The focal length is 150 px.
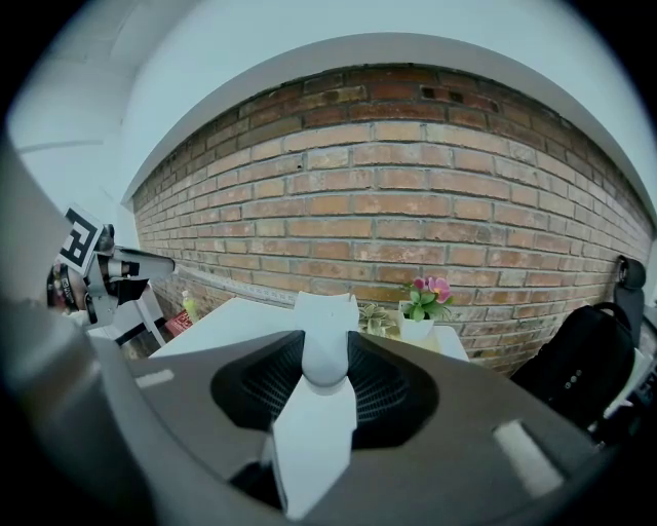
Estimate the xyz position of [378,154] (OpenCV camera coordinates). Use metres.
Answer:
(0.112, -0.239, 0.314)

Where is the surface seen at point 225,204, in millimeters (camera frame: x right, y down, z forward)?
(-371, -187, 476)

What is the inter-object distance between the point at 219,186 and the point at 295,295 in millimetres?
474

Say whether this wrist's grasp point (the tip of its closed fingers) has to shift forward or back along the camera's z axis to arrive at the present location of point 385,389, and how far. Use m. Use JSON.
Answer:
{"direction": "back", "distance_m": 0.046}

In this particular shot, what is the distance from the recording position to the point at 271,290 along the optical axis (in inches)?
20.33

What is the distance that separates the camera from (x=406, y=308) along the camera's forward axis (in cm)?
30.8

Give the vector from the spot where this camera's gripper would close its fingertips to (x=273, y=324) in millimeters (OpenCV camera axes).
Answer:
(-165, 150, 333)

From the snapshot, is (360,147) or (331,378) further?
(360,147)

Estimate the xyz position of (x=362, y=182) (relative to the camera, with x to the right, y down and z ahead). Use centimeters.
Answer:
(7.8, -17.8, 34.3)

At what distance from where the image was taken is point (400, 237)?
355 mm

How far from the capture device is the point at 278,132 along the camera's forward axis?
354 mm

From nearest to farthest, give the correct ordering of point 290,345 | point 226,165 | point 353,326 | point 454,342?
point 290,345 < point 353,326 < point 454,342 < point 226,165

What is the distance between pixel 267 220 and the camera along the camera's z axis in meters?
0.44

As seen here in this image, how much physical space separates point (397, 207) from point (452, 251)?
0.18 meters

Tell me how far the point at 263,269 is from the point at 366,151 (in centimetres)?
46.2

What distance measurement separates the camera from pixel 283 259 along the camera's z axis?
465 millimetres

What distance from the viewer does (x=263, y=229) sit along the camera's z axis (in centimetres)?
45.6

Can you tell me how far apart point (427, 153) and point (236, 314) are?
0.72 metres

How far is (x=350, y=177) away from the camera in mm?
347

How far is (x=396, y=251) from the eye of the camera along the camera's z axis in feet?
1.20

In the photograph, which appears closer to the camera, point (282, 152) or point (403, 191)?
point (403, 191)

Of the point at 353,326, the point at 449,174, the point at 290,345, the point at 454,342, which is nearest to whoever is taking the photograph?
the point at 290,345

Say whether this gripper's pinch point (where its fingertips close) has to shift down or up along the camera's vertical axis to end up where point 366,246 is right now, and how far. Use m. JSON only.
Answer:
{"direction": "up", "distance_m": 0.082}

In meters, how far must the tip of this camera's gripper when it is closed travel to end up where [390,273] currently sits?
0.33

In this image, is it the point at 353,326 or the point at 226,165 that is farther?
the point at 226,165

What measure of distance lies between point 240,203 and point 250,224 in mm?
81

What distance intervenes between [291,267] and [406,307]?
0.33 metres
